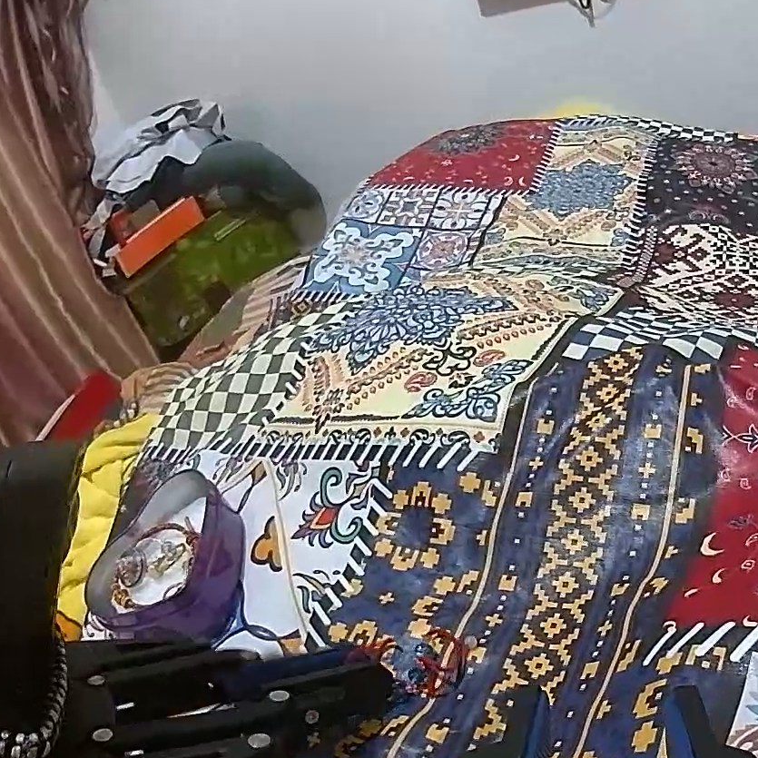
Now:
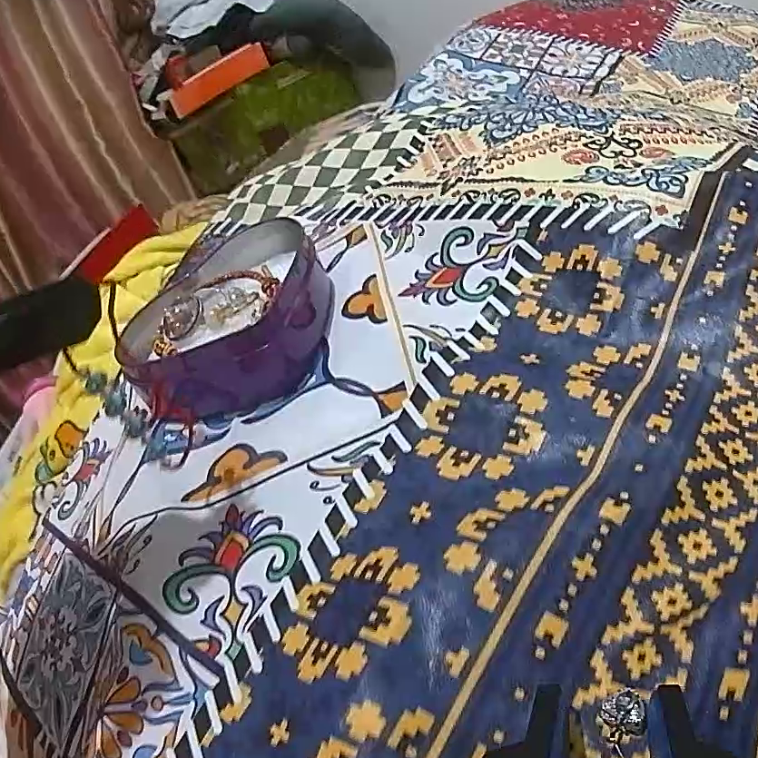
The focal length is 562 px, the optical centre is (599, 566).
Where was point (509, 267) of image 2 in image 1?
[369, 506]
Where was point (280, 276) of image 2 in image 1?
[197, 528]
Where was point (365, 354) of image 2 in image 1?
[268, 601]
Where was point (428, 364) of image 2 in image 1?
[311, 614]
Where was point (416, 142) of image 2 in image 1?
[298, 366]
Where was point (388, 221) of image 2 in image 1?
[280, 459]
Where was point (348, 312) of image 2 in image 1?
[254, 557]
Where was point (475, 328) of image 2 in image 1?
[347, 570]
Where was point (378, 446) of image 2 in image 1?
hidden
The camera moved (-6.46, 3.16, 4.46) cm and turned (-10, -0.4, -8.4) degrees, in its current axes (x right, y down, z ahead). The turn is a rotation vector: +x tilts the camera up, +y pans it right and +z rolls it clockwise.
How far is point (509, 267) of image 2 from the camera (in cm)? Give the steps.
In image 1: (369, 506)
Lens distortion: too large to triangulate
Depth ≈ 20.1 cm
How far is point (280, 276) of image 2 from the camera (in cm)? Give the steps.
In image 1: (197, 528)
Lens distortion: too large to triangulate
Depth ≈ 18.4 cm
